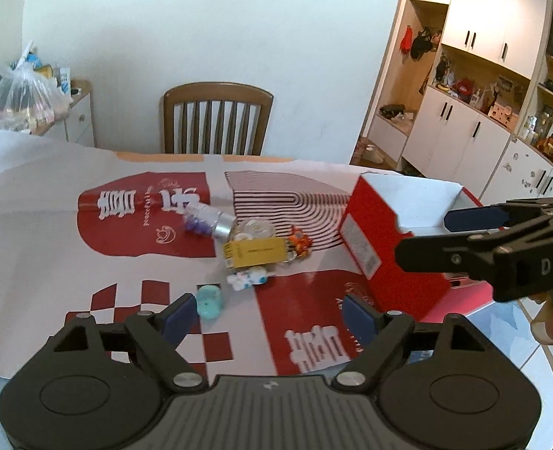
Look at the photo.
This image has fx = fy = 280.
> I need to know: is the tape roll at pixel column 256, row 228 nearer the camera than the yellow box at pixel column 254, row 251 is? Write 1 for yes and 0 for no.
0
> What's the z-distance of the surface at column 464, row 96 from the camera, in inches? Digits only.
76.5
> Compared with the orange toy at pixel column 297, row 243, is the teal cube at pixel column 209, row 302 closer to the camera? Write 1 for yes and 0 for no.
1
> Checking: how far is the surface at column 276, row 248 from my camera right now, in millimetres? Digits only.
337
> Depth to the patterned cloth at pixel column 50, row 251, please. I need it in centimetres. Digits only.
28.7
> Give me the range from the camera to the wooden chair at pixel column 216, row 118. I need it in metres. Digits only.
1.115
